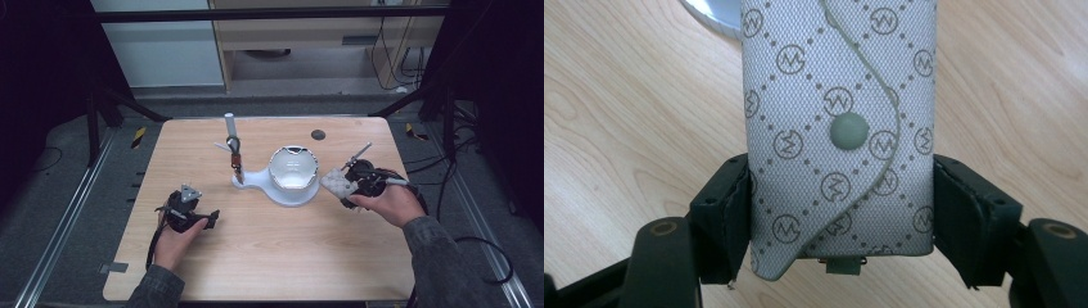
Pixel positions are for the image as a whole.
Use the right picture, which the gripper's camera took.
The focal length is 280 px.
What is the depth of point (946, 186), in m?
0.08
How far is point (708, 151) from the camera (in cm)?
18.9
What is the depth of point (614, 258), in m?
0.18
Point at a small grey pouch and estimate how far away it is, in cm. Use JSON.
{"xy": [839, 128], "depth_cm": 7.6}
